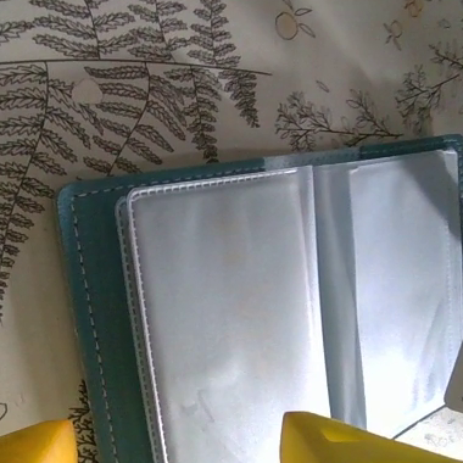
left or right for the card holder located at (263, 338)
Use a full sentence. The side of the gripper that the card holder located at (263, 338) is on is the right.
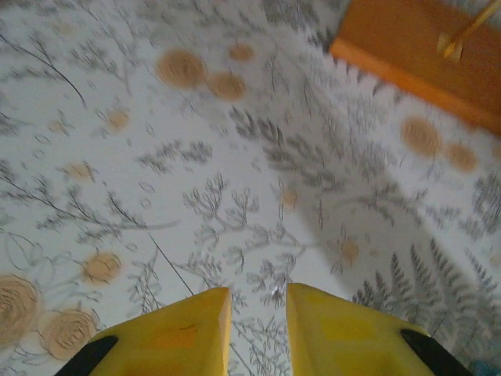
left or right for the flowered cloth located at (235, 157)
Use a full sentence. The side of the gripper that the flowered cloth located at (235, 157) is on is the left.
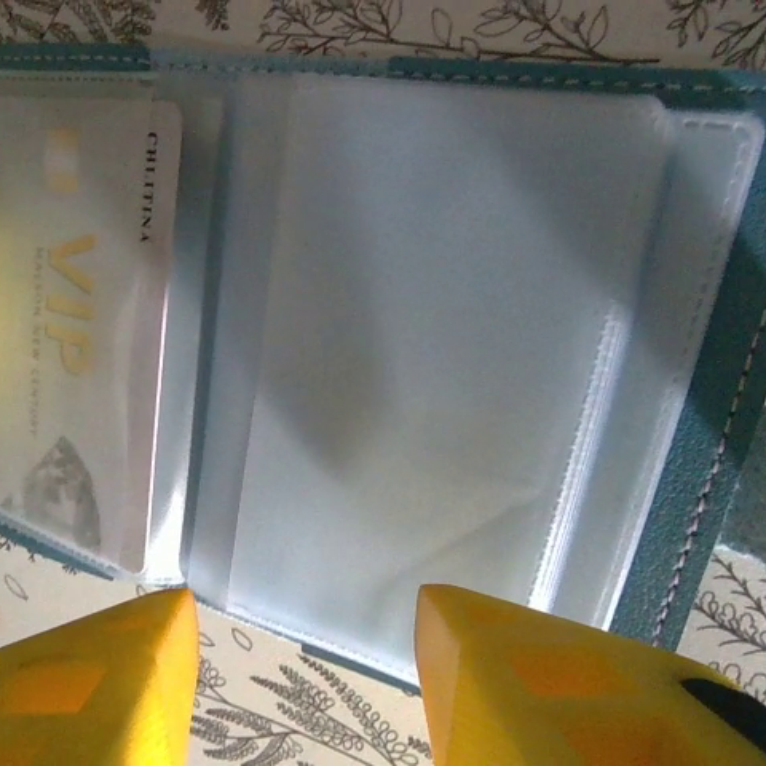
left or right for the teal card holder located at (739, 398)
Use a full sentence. The side of the gripper that the teal card holder located at (739, 398) is on is the right.
